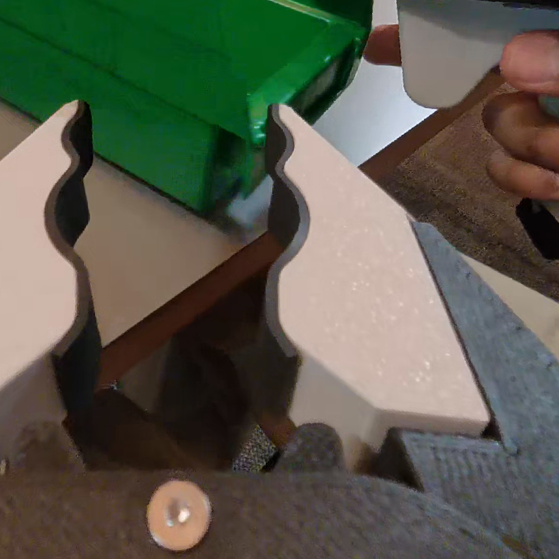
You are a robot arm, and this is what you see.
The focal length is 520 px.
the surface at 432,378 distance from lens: 76 millimeters.
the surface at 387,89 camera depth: 300 millimeters.
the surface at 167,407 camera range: 264 millimeters.
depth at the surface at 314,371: 75 millimeters.
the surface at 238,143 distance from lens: 177 millimeters.
